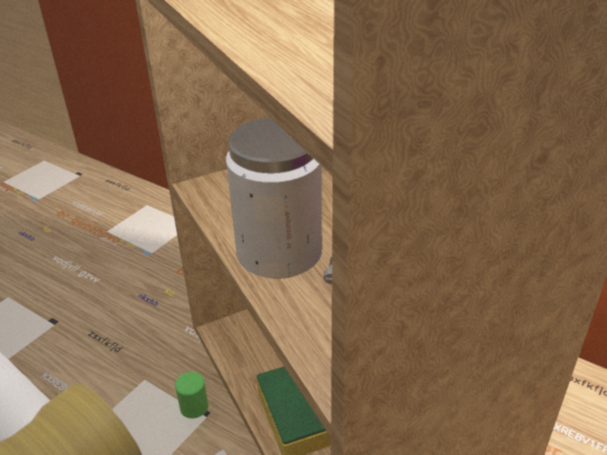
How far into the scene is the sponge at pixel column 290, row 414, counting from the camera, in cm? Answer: 74.8 centimeters
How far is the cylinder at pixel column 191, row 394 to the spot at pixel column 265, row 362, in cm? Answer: 11.6 centimeters
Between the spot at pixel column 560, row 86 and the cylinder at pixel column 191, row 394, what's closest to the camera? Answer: The spot at pixel column 560, row 86
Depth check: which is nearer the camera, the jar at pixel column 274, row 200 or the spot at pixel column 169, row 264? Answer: The jar at pixel column 274, row 200
